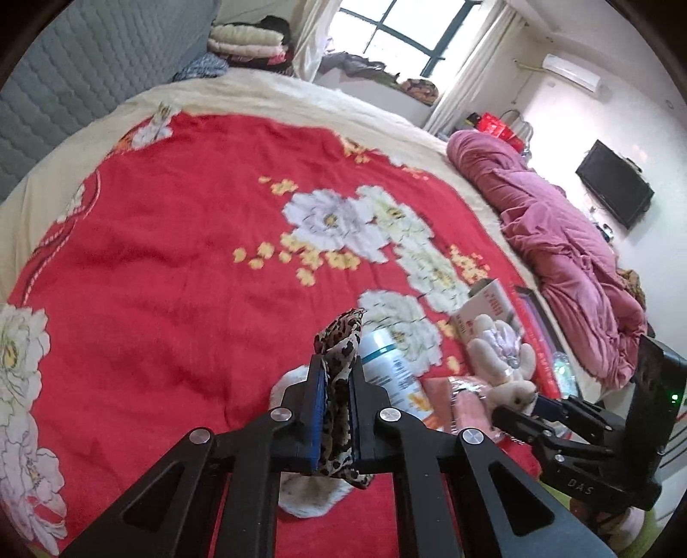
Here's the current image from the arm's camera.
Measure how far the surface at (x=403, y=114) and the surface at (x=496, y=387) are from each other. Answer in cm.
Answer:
320.3 cm.
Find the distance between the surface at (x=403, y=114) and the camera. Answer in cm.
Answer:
247.7 cm.
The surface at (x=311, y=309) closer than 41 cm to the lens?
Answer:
Yes.
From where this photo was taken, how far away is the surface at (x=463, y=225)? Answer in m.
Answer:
0.585 m.
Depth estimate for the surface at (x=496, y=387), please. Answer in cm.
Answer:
17.5 cm.
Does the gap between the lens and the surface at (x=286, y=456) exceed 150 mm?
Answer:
No.
